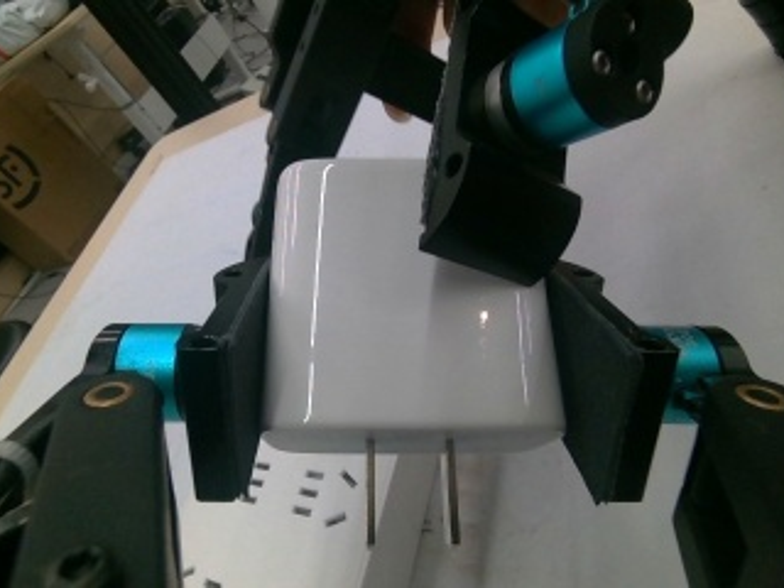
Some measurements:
> For an arm entering from the right edge of the camera's view, which of the power strip or the glossy white plastic charger block located at <410, 361> is first in line?
[A] the glossy white plastic charger block
[B] the power strip
A
> In a copy of this image mirrored left-to-right, is the glossy white plastic charger block located at <410, 361> to the left or right of the power strip?
[A] left
[B] right
A
> Suppose a lens blur is added that grows stronger with distance from the camera. Which of the glossy white plastic charger block located at <410, 361> or the power strip would be more blurred?
[A] the power strip
[B] the glossy white plastic charger block
A
> With y measured downward from the top of the image, whose center has the lower y number, the glossy white plastic charger block located at <410, 361> or the power strip?
[A] the power strip
[B] the glossy white plastic charger block
B
> A laser rangefinder at the camera fires one pulse that strikes both the glossy white plastic charger block located at <410, 361> and the power strip. Does the reflection off the glossy white plastic charger block located at <410, 361> come back later?
[A] no
[B] yes
A
